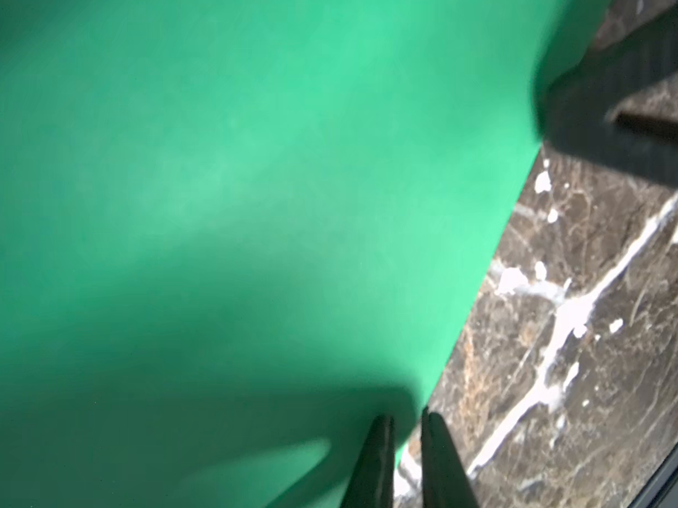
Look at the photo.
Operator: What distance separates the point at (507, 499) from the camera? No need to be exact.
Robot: 131 mm
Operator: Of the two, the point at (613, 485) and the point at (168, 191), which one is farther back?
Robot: the point at (613, 485)
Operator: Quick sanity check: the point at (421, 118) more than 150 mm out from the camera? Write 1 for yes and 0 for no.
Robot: 0
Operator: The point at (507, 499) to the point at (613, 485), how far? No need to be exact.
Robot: 68 mm
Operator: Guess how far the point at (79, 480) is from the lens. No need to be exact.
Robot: 83 mm
